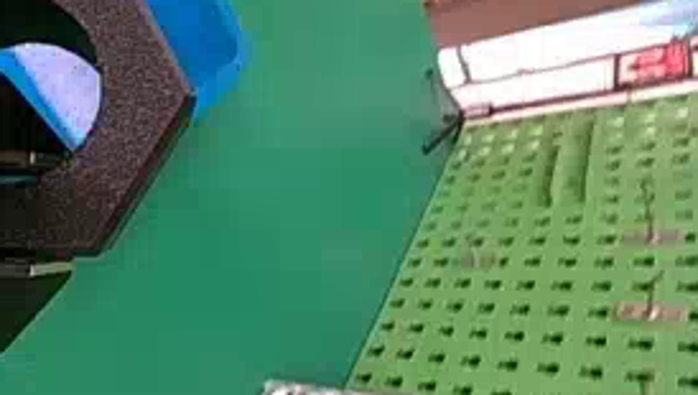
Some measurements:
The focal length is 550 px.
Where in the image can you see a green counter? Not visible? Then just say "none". (291, 210)
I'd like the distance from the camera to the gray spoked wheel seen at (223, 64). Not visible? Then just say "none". none
